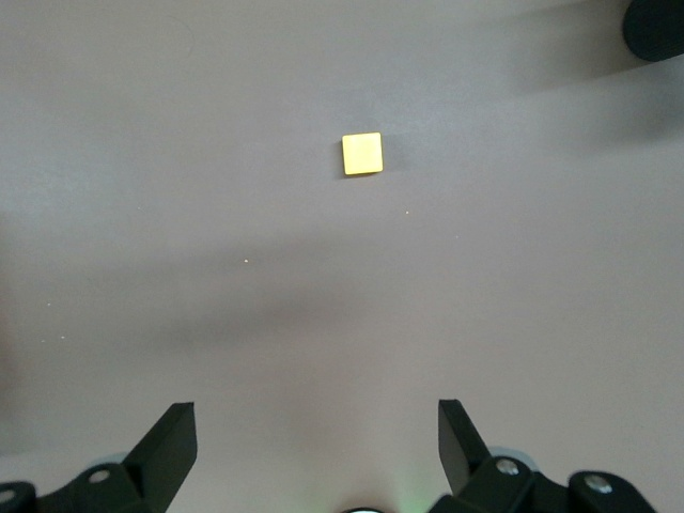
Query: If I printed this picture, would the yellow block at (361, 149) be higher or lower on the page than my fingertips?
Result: higher
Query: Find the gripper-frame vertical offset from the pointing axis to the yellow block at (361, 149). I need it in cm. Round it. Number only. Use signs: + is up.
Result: +16
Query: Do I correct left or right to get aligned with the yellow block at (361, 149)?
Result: right
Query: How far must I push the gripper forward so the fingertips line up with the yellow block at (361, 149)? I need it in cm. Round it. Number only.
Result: 40
